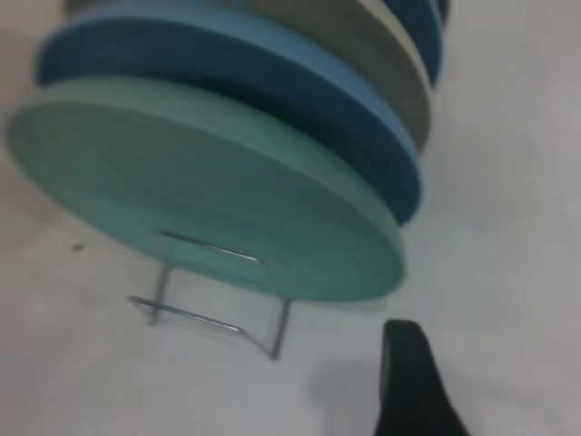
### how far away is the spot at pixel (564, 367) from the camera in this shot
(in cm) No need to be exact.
36 cm

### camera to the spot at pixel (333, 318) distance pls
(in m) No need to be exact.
0.37 m

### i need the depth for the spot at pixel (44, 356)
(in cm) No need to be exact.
37 cm

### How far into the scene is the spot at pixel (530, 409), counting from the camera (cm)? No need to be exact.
35 cm

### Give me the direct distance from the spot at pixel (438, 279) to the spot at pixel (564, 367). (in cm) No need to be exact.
10 cm

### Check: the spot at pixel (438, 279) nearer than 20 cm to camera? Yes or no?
no

